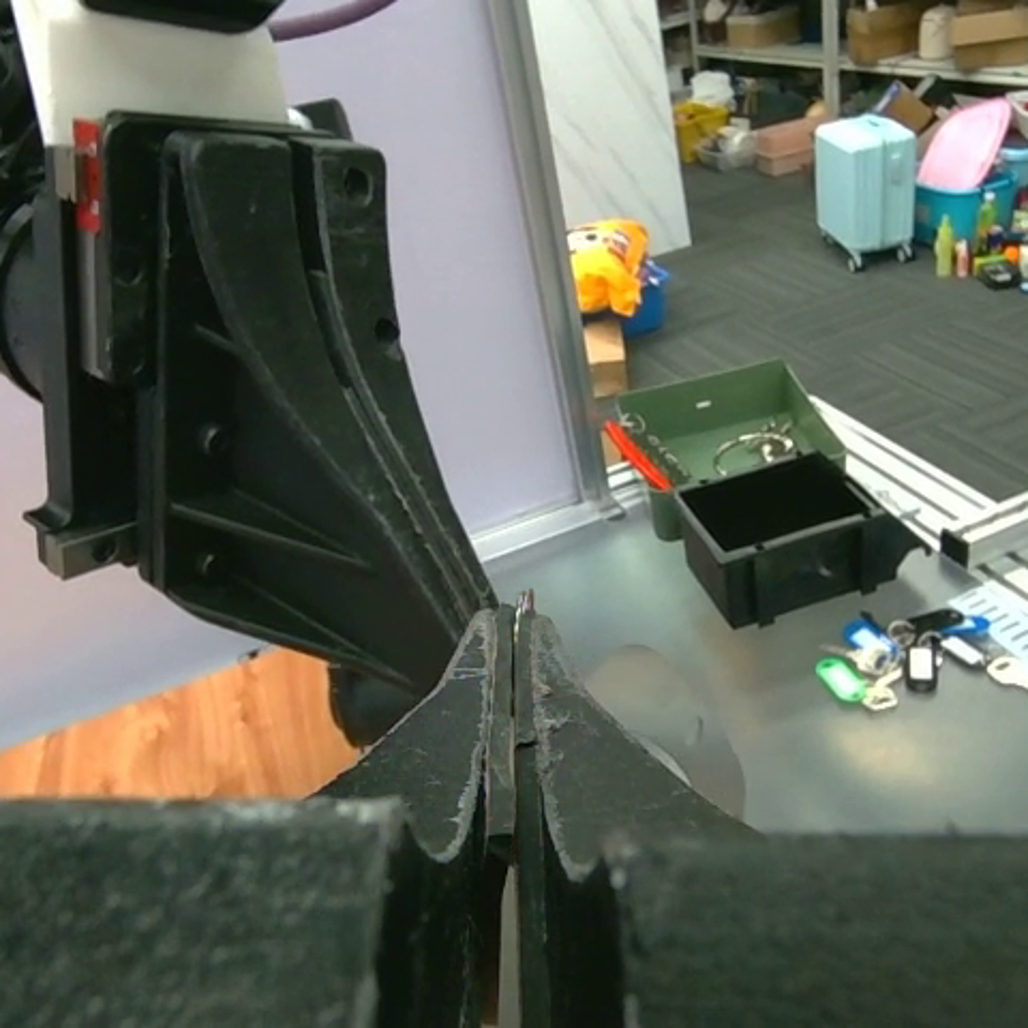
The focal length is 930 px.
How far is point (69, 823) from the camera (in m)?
0.035
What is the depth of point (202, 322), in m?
0.184
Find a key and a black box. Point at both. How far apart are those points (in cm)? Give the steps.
Key: at (1011, 673), depth ≈ 66.1 cm
Black box: at (795, 540), depth ≈ 71.4 cm
Gap across the image ≈ 16.9 cm
Depth gap = 71.4 - 66.1 = 5.3 cm
Total distance = √(gap across the image² + depth gap²) = √(16.9² + 5.3²) = 17.7 cm
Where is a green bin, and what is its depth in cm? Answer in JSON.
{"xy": [694, 412], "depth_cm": 100.4}
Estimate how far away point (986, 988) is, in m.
0.031
